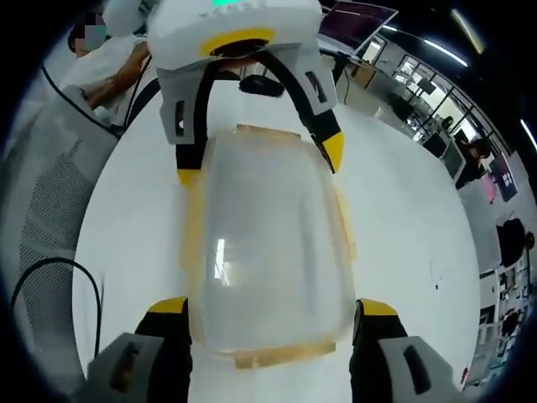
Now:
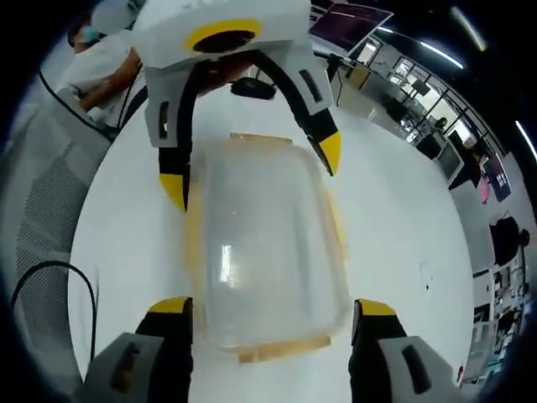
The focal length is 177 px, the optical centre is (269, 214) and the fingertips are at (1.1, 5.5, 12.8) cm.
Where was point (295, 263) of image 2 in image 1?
[304, 262]
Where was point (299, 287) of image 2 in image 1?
[306, 288]
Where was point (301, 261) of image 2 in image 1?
[310, 260]
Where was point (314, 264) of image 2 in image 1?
[322, 263]
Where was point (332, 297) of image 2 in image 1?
[338, 299]
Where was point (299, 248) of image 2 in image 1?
[307, 247]
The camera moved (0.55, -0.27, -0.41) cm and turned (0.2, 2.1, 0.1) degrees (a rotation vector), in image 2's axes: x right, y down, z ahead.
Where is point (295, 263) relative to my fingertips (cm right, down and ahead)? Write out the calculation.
In image 1: (304, 262)
Lens distortion: small
With the camera's turn undone = (304, 262) rotated by (-0.2, -2.1, -0.1) degrees = (297, 262)
Parallax in x = 297 - 295 = 2 px, too small to triangulate
Estimated depth ~ 17.3 cm
Right of the camera = (x - centre x) * depth / focal length = (295 - 269) * 17.3 / 177 = 2.5 cm
Down from the camera = (y - centre y) * depth / focal length = (263 - 214) * 17.3 / 177 = 4.8 cm
From the fingertips = (right, down, depth) - fingertips = (2.5, 4.8, 17.3) - (1.1, 5.5, 12.8) = (1.4, -0.7, 4.5) cm
Is that point where the fingertips would close? no
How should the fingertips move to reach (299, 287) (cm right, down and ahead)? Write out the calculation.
In image 1: (306, 288)
Lens distortion: small
With the camera's turn undone = (306, 288) rotated by (-0.2, -2.1, -0.1) degrees = (299, 288)
Parallax in y = 288 - 287 = 1 px, too small to triangulate
Estimated depth ~ 16.2 cm
Right of the camera ~ 2.9 cm
Down from the camera ~ 7.1 cm
From the fingertips = (right, down, depth) - fingertips = (2.9, 7.1, 16.2) - (1.1, 5.5, 12.8) = (1.8, 1.6, 3.4) cm
Is that point where the fingertips would close? no
